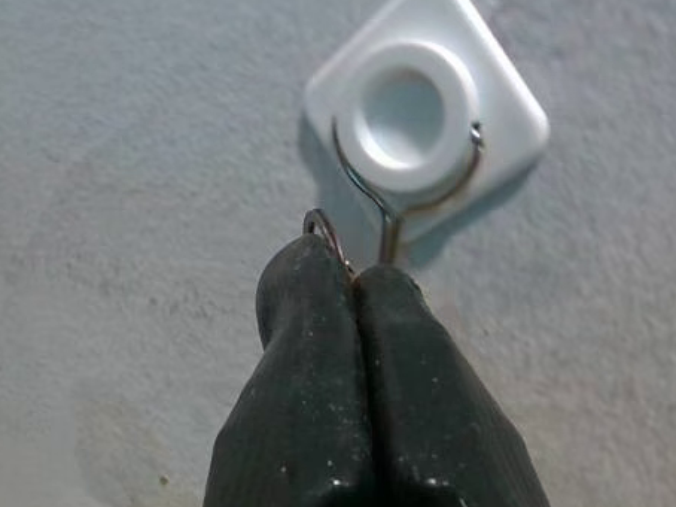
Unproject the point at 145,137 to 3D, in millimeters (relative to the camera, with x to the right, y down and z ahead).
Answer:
(-54, -32, 169)

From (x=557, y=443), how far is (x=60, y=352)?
0.565ft

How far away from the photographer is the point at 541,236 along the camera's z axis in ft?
0.384

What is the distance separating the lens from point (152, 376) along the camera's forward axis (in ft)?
0.625

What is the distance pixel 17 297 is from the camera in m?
0.222

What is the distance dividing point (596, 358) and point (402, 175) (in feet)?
0.169

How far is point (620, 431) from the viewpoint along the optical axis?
0.118 meters

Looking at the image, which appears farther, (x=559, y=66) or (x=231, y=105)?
(x=231, y=105)

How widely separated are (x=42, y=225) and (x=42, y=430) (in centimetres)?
8.7

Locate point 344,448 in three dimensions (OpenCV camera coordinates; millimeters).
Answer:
(1, 19, 58)

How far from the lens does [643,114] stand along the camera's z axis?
0.342ft

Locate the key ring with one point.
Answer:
[320, 225]

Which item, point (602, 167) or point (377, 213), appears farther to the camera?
point (377, 213)

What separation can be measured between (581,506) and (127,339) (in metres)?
0.139

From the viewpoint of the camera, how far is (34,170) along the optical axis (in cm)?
19.9

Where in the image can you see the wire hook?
(390, 231)

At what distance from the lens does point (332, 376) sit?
0.215ft

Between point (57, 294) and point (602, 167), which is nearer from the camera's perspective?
point (602, 167)

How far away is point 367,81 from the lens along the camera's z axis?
121 millimetres
